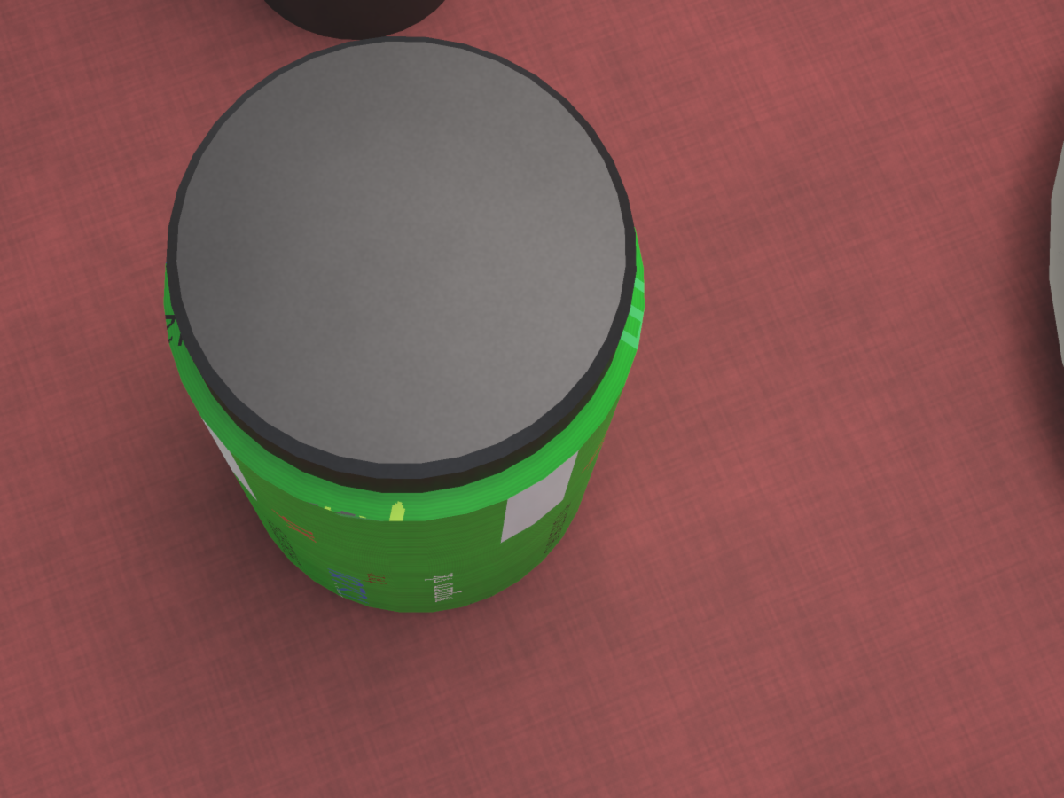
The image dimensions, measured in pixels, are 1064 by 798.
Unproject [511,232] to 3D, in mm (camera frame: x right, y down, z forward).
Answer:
(-3, -27, 275)

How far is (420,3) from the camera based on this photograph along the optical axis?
427mm

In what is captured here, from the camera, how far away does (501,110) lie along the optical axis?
28.0 centimetres

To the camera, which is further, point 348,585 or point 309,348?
point 348,585

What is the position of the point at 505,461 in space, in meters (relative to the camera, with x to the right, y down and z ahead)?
(-0.004, 0.010, 0.271)

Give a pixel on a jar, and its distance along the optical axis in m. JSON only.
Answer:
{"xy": [405, 314], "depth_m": 0.270}

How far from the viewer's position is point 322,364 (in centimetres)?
26.8

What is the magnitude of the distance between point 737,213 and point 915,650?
11.6 centimetres

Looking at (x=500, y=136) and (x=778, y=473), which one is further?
(x=778, y=473)

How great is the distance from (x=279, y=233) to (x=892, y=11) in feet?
0.754

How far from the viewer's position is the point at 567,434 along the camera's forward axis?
28.4 centimetres

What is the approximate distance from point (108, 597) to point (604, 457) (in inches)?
4.78

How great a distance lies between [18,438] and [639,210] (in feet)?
0.531

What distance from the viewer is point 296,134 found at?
0.911 ft

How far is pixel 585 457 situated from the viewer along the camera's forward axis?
0.306m

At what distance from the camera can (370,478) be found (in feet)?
0.874

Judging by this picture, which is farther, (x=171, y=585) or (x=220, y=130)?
(x=171, y=585)

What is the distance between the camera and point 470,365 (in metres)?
0.269
